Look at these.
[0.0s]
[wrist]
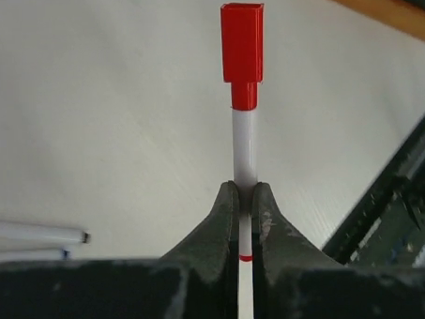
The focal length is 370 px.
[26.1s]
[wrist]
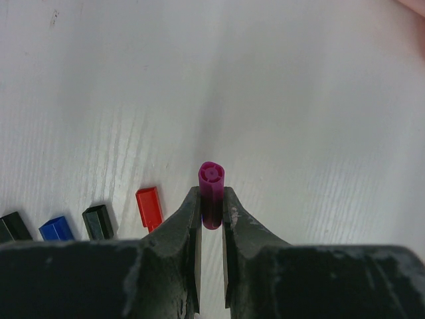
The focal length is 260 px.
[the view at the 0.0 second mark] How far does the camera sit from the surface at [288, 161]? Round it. About 36 cm
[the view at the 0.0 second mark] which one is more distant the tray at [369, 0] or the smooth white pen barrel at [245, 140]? The tray
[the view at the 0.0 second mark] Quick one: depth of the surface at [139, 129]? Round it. About 28 cm
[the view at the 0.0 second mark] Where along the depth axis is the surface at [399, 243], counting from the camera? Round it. About 47 cm
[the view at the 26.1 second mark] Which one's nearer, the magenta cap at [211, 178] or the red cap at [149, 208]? The magenta cap
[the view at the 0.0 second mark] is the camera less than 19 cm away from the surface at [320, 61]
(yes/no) No
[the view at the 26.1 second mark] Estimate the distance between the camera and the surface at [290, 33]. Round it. About 17 cm
